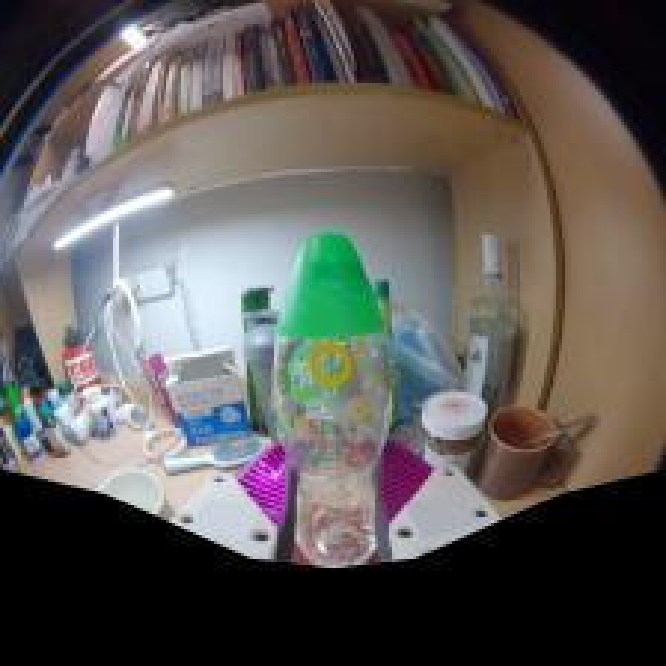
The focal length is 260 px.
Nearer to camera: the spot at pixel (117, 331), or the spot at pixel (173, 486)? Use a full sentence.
The nearer to the camera, of the spot at pixel (117, 331) and the spot at pixel (173, 486), is the spot at pixel (173, 486).

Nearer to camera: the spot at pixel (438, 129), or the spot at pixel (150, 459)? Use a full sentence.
The nearer to the camera, of the spot at pixel (438, 129) and the spot at pixel (150, 459), is the spot at pixel (438, 129).

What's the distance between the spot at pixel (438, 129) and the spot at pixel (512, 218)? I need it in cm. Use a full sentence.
As the crow flies, the spot at pixel (438, 129) to the spot at pixel (512, 218) is 16.1 cm.

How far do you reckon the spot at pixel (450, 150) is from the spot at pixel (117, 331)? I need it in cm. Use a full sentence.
The vector from the spot at pixel (450, 150) to the spot at pixel (117, 331) has a length of 90.3 cm.

